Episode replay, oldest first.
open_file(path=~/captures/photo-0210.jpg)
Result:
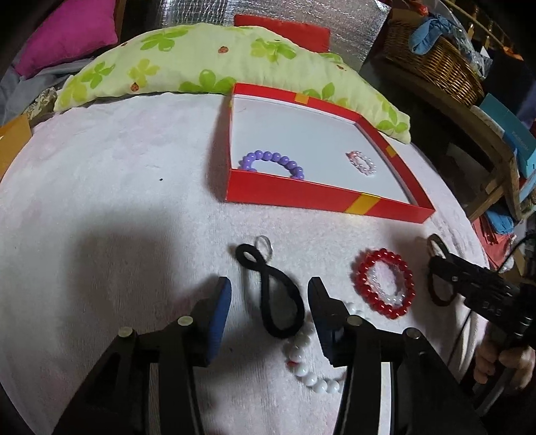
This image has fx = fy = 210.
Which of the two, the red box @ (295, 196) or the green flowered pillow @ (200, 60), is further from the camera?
Checking the red box @ (295, 196) against the green flowered pillow @ (200, 60), the farther from the camera turns out to be the green flowered pillow.

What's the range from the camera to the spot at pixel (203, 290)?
The depth of the spot at pixel (203, 290) is 0.120 m.

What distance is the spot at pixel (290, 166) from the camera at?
By my estimate, the spot at pixel (290, 166) is 0.197 m from the camera.

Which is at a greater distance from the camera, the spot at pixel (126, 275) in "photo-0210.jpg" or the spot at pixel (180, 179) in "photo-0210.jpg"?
Ranking the spot at pixel (126, 275) in "photo-0210.jpg" and the spot at pixel (180, 179) in "photo-0210.jpg" by depth, the farther comes out as the spot at pixel (180, 179) in "photo-0210.jpg".

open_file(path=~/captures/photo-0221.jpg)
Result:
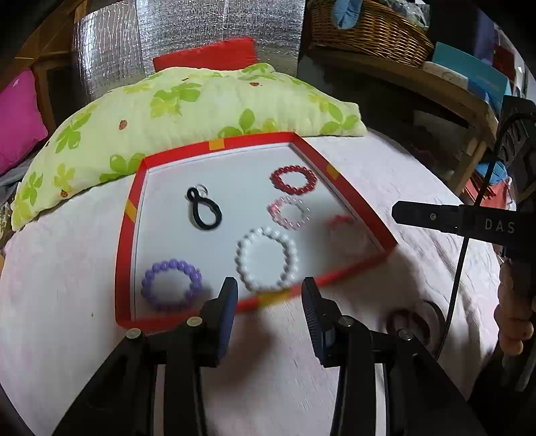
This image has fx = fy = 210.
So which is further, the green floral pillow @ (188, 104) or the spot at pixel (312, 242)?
When the green floral pillow @ (188, 104) and the spot at pixel (312, 242) are compared by camera distance, the farther is the green floral pillow @ (188, 104).

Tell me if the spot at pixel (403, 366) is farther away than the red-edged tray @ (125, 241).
no

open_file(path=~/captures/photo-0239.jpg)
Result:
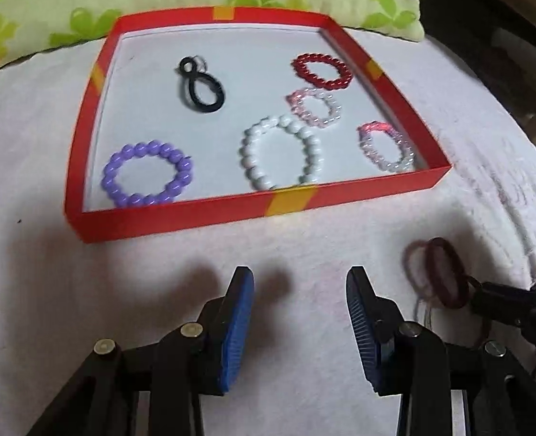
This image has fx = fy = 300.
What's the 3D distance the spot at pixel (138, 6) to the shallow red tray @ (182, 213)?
The distance of the spot at pixel (138, 6) from the shallow red tray @ (182, 213) is about 0.283 m.

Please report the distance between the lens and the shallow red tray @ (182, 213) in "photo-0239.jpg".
The estimated depth of the shallow red tray @ (182, 213) in "photo-0239.jpg" from the camera is 0.150 m.

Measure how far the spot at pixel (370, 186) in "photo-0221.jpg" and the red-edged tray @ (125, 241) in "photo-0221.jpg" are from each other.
The red-edged tray @ (125, 241) in "photo-0221.jpg" lies at a distance from the spot at pixel (370, 186) in "photo-0221.jpg" of about 0.348 m.

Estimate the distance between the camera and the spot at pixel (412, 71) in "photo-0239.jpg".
The camera is separated from the spot at pixel (412, 71) in "photo-0239.jpg" by 0.346 m.

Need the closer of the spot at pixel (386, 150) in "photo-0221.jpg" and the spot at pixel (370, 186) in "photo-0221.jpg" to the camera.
Of the spot at pixel (386, 150) in "photo-0221.jpg" and the spot at pixel (370, 186) in "photo-0221.jpg", the shallower in depth is the spot at pixel (370, 186) in "photo-0221.jpg".

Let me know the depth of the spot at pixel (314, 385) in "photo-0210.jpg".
The spot at pixel (314, 385) in "photo-0210.jpg" appears at a camera distance of 0.098 m.

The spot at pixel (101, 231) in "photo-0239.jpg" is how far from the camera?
The depth at the spot at pixel (101, 231) in "photo-0239.jpg" is 0.143 m.

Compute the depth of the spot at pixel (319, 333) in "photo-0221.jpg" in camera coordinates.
The distance between the lens and the spot at pixel (319, 333) in "photo-0221.jpg" is 0.077 m.

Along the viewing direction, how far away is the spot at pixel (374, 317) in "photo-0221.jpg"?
The estimated depth of the spot at pixel (374, 317) in "photo-0221.jpg" from the camera is 0.159 m.

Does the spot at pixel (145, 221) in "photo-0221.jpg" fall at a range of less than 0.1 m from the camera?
no

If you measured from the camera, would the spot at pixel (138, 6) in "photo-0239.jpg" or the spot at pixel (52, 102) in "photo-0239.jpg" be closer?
Of the spot at pixel (138, 6) in "photo-0239.jpg" and the spot at pixel (52, 102) in "photo-0239.jpg", nearest the camera position is the spot at pixel (52, 102) in "photo-0239.jpg".

